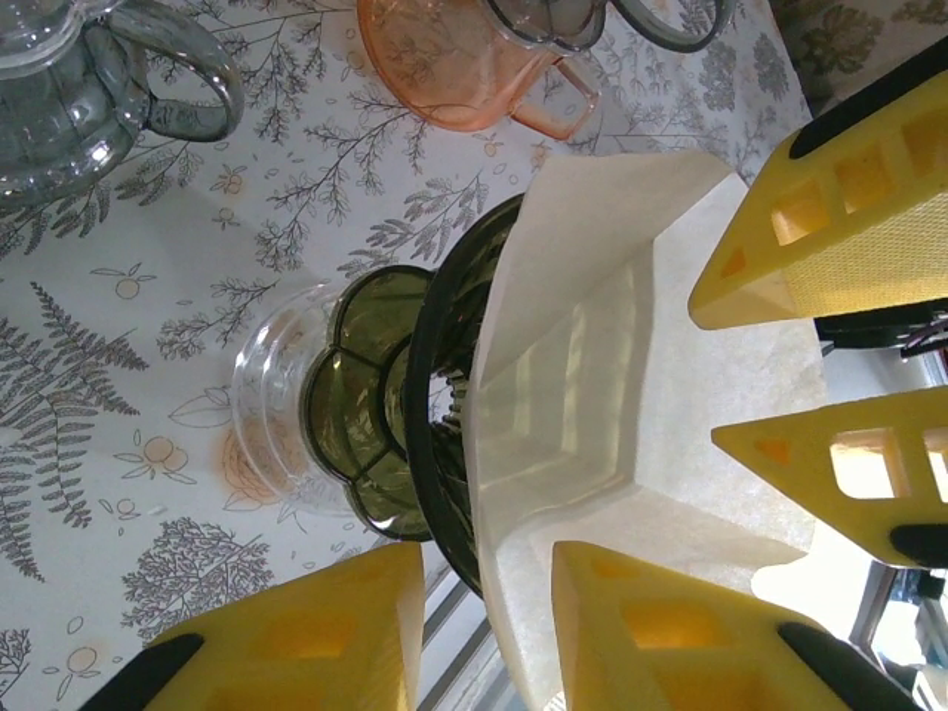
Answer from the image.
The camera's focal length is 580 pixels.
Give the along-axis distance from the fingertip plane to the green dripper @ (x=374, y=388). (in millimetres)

92 mm along the approach axis.

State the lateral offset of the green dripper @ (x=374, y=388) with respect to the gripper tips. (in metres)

Roughly 0.036 m to the left.

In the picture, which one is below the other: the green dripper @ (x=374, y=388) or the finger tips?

In the picture, the finger tips are below the green dripper @ (x=374, y=388).

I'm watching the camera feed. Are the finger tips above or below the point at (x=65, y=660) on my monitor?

In the photo, the finger tips are above the point at (x=65, y=660).

